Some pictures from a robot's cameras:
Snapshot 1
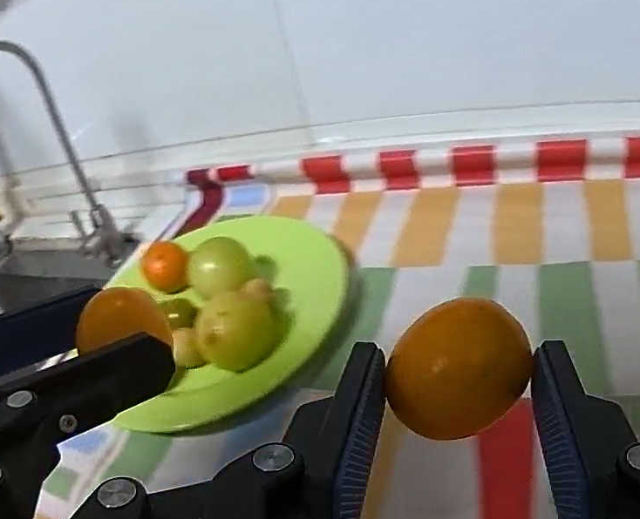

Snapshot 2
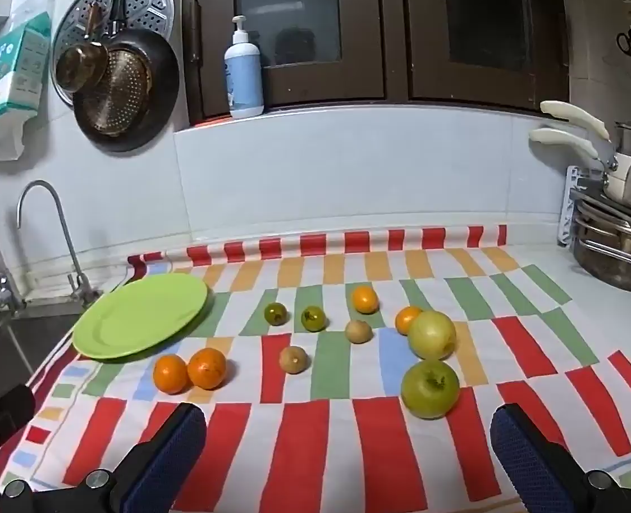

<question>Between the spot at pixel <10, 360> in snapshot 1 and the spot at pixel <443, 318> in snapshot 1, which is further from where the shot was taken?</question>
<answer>Probably the spot at pixel <10, 360> in snapshot 1.</answer>
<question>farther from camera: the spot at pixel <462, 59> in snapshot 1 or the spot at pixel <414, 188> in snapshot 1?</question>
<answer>My answer is the spot at pixel <414, 188> in snapshot 1.</answer>
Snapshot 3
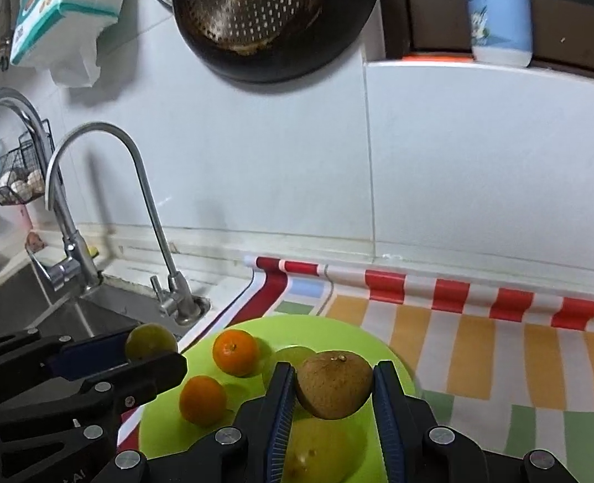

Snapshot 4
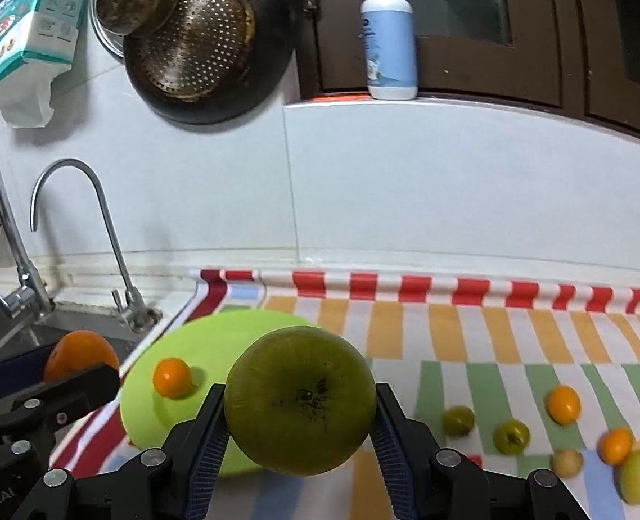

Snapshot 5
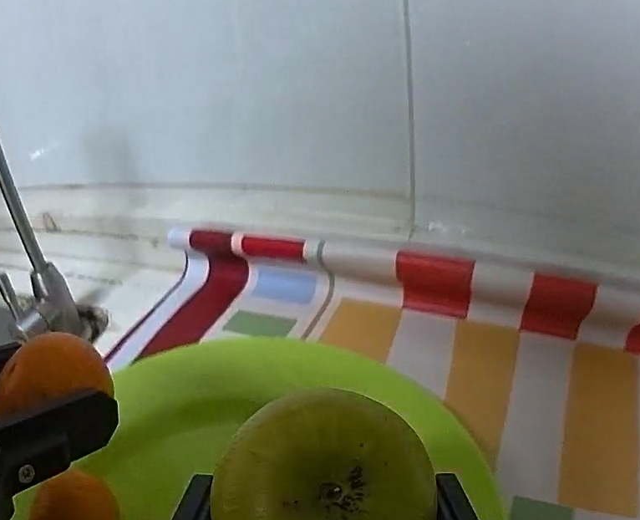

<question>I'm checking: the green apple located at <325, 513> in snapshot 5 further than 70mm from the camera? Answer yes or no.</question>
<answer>yes</answer>
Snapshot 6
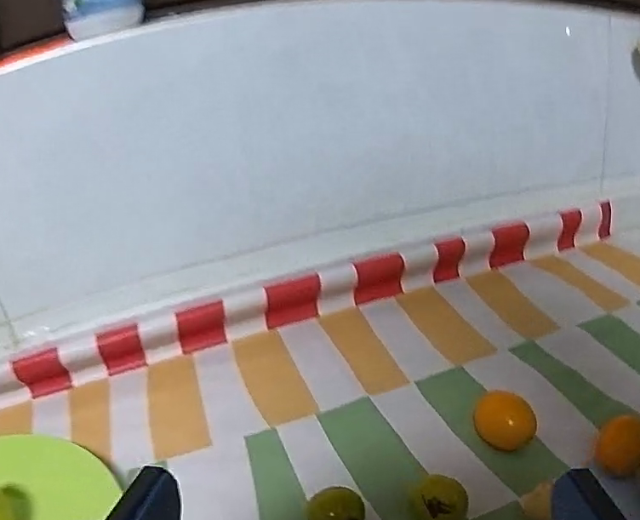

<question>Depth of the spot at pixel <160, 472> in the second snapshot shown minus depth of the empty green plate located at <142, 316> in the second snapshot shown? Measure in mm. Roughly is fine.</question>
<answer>I'd say -397mm.</answer>
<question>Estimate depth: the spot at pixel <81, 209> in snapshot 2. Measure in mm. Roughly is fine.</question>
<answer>The depth is 601mm.</answer>
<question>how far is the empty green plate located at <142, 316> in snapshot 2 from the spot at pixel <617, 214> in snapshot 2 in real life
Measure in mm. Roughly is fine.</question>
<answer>approx 751mm</answer>
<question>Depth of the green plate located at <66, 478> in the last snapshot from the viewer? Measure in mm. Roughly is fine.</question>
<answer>Around 267mm.</answer>
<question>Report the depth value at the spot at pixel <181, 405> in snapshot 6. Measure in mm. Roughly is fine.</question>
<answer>It's 344mm away.</answer>
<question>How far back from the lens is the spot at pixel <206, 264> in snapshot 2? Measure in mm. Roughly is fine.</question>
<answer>Approximately 617mm.</answer>
